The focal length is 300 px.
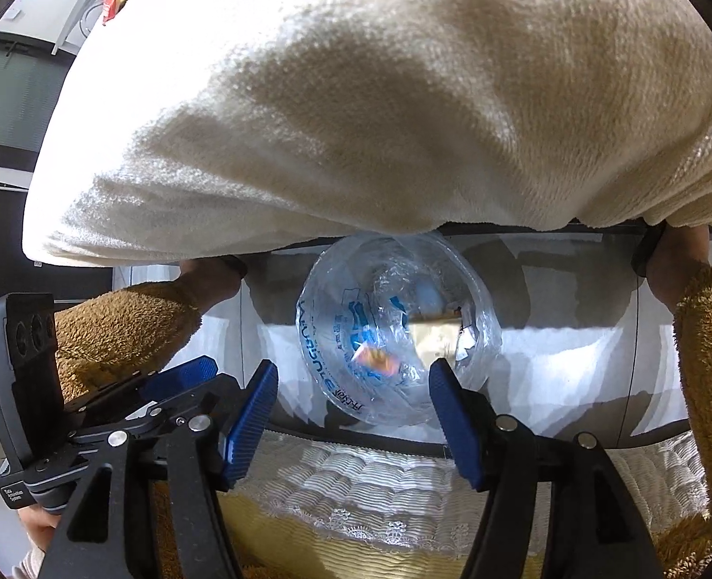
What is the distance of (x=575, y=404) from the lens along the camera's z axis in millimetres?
355

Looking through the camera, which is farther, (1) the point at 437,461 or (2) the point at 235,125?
(1) the point at 437,461

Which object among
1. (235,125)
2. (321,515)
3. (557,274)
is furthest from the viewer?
(557,274)

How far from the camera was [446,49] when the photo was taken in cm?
3.9

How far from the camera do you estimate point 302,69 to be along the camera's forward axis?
0.155ft

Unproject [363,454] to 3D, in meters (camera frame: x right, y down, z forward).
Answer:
(0.011, 0.231, 0.370)

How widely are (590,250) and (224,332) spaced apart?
768 millimetres

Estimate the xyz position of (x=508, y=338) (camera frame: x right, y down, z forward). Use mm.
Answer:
(235, 74, 410)

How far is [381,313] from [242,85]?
446mm

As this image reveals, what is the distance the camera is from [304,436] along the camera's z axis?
0.469 meters

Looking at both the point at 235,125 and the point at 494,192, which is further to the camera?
the point at 494,192

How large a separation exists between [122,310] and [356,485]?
15.11 inches

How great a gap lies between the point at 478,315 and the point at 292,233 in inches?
8.32

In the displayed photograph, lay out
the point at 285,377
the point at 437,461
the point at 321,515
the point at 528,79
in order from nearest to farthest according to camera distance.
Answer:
the point at 528,79
the point at 321,515
the point at 437,461
the point at 285,377

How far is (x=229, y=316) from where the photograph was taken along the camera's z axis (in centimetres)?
65.9

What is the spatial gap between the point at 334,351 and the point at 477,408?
36.4 cm

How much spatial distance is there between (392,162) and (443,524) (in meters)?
0.304

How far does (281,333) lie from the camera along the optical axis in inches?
23.29

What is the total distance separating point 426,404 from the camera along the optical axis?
34.4 cm

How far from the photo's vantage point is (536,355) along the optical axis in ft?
1.279

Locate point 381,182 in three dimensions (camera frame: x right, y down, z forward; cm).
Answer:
(0.9, -3.6, 9.5)

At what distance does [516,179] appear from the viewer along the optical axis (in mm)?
80
